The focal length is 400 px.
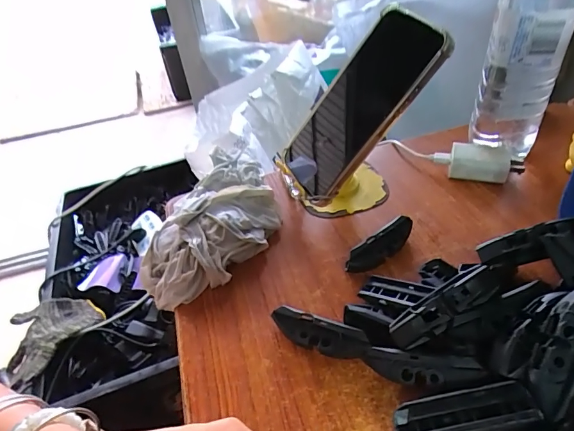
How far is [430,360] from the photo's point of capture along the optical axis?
0.773 feet

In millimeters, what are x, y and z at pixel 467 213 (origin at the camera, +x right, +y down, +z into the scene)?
(168, -1, 369)

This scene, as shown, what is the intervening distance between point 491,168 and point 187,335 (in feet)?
1.060

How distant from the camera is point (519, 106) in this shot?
0.388m

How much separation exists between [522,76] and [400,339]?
0.282 meters

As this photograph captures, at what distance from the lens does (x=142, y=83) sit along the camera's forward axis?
238.0 centimetres

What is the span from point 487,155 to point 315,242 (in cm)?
19.6

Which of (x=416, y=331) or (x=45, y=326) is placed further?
(x=45, y=326)

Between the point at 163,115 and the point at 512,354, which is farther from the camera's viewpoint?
the point at 163,115

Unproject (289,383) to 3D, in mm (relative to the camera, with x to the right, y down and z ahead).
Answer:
(2, 112, 263)

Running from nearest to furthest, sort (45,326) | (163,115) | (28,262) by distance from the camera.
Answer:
1. (45,326)
2. (28,262)
3. (163,115)

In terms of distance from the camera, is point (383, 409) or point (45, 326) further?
point (45, 326)

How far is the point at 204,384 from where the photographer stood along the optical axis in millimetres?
269

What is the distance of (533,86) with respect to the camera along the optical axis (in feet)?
1.226

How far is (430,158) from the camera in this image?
16.54 inches

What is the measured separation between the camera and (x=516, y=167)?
40.1 centimetres

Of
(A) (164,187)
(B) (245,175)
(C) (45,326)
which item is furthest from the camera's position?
(A) (164,187)

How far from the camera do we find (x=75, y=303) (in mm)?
728

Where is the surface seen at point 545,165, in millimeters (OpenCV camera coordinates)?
(275, -53, 421)

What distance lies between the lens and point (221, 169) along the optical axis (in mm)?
395

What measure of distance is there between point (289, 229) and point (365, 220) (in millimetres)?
72

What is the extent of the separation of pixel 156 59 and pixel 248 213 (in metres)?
2.153

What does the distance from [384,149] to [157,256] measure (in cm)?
28.1
